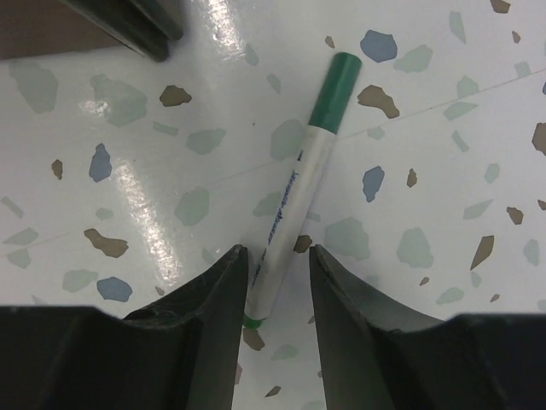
distant one of the point at (x=114, y=315), the point at (x=420, y=349) - the point at (x=114, y=315)
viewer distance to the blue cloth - blue cloth not visible
